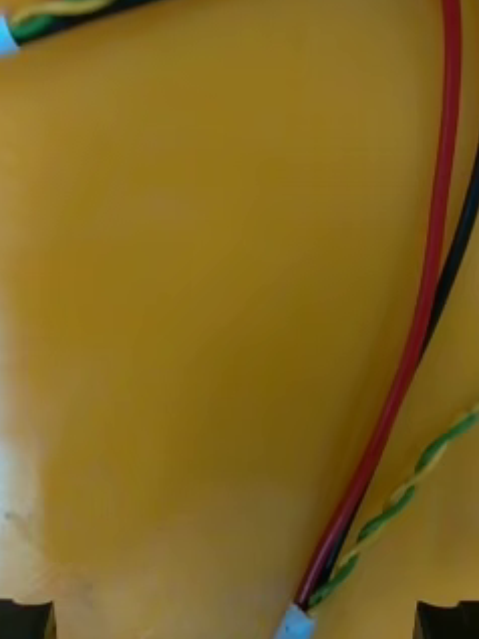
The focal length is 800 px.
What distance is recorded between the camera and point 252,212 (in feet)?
0.322

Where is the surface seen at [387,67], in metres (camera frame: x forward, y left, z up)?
(0.091, -0.017, 0.030)

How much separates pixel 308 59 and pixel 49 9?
3.0 cm

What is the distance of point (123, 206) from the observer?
9.7 centimetres

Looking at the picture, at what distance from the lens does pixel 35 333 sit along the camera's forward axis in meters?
0.104

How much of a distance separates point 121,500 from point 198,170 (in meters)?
0.048

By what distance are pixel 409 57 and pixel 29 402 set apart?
0.066m

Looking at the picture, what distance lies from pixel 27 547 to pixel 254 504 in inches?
1.30

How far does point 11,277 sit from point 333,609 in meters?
0.068

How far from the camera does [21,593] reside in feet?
0.392

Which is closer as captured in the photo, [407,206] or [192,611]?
[407,206]

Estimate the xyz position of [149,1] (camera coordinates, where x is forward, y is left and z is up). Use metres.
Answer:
(0.085, 0.010, 0.035)

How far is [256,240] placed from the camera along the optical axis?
99mm

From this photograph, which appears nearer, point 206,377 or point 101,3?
point 101,3

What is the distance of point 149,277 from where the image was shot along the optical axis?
10.1 cm

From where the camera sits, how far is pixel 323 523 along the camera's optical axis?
0.116 meters

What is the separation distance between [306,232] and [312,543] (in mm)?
46

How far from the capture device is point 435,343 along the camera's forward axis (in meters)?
0.106

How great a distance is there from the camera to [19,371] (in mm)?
106

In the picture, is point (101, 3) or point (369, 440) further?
point (369, 440)

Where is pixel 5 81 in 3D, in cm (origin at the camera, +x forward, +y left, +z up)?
(9.1, 2.8, 2.8)
